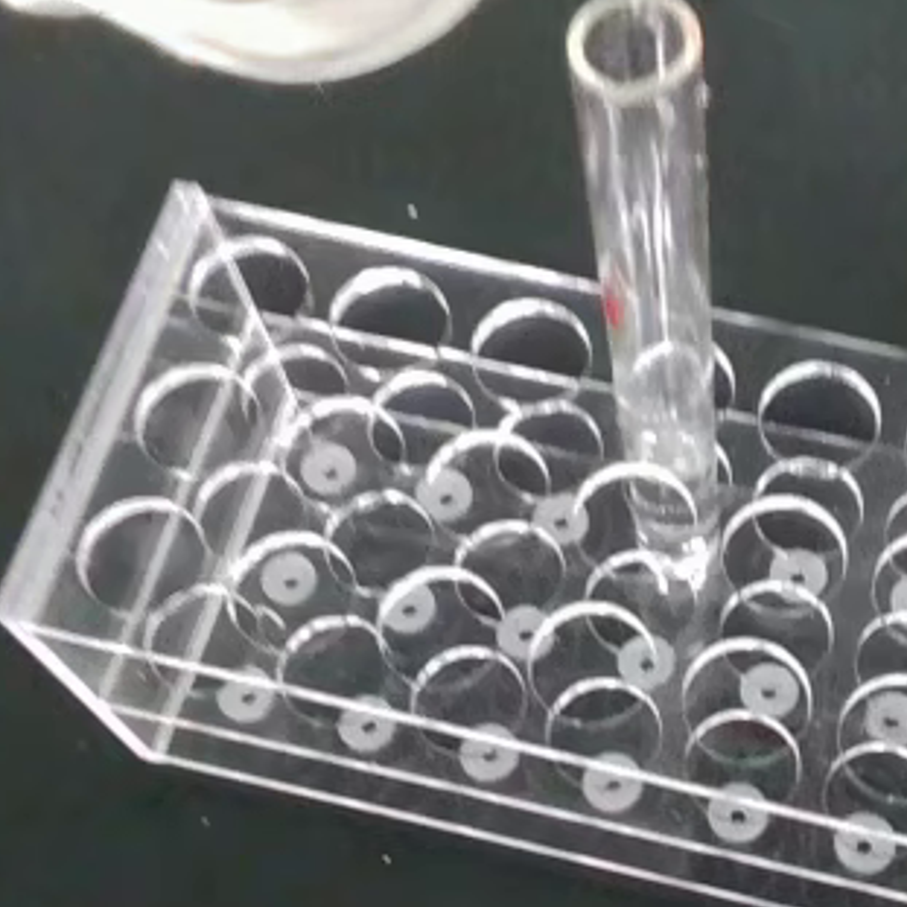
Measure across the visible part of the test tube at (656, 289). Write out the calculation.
Actual size ≈ 1.5 cm
Opposite edges: (602, 295), (710, 285)
Size in pixels = √((710 - 602)² + (295 - 285)²) = 108 px
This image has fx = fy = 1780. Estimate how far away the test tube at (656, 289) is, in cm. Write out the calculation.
Distance from the camera = focal length · actual size / size in pixels = 1780 · 1.5 / 108 = 24.7 cm
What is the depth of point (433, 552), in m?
0.34
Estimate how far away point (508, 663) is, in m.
0.34
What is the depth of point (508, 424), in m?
0.35
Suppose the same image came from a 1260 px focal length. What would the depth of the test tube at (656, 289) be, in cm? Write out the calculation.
Distance from the camera = focal length · actual size / size in pixels = 1260 · 1.5 / 108 = 17.5 cm
